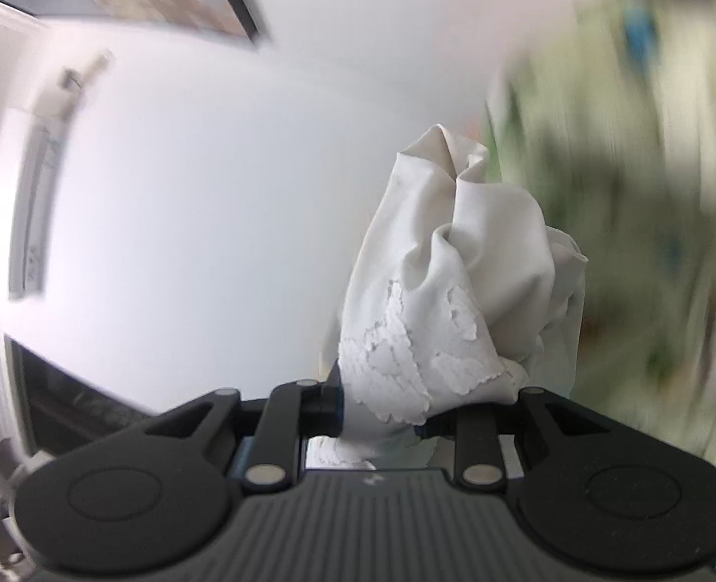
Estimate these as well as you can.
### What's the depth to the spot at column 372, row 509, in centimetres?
5.0 centimetres.

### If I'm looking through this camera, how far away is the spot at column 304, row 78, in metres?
1.173 metres.

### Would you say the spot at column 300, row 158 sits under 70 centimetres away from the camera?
No.

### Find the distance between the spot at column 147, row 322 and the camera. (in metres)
1.404 metres.

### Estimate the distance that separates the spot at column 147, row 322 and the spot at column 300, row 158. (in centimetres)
93.1 centimetres.

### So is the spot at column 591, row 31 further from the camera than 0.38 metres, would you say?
No.

